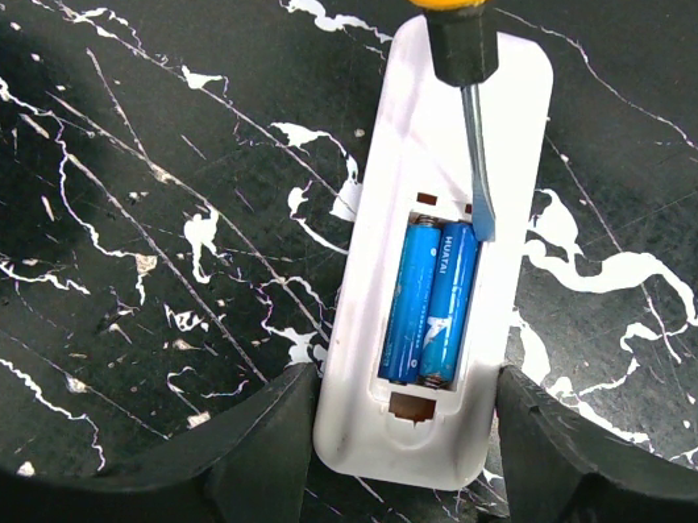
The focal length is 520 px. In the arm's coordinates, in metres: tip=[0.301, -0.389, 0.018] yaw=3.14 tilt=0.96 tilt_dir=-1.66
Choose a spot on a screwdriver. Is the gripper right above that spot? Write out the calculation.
Screwdriver: at (464, 37)
Going straight down, the gripper lands at: (404, 378)
Offset right in the picture ≈ 0.005 m
Offset up in the picture ≈ 0.068 m
Picture right, in the arm's axes = (cos(yaw), sin(yaw)) = (cos(3.14), sin(3.14)) = (-1.000, 0.002)
Picture up, in the arm's axes = (-sin(yaw), cos(yaw)) = (-0.002, -1.000)
Move = offset right · picture right + offset up · picture up = 0.005 · (-1.000, 0.002) + 0.068 · (-0.002, -1.000) = (-0.005, -0.068) m
Goal = tip + move = (0.301, -0.389) + (-0.005, -0.068) = (0.296, -0.457) m
Distance to move = √((-0.005)² + (-0.068)²) = 0.068 m
Lined up (within 0.02 m)? 0.068 ≥ 0.02, so no
